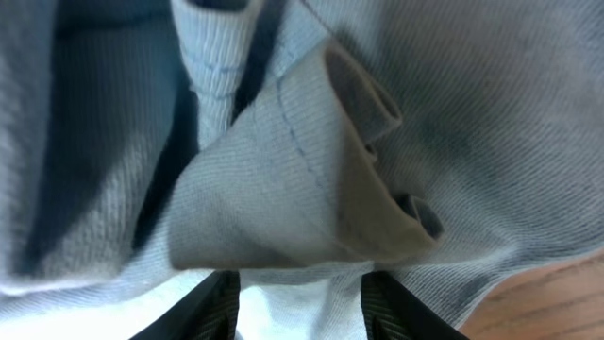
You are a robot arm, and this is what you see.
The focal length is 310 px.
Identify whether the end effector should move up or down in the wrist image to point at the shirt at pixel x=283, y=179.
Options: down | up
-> up
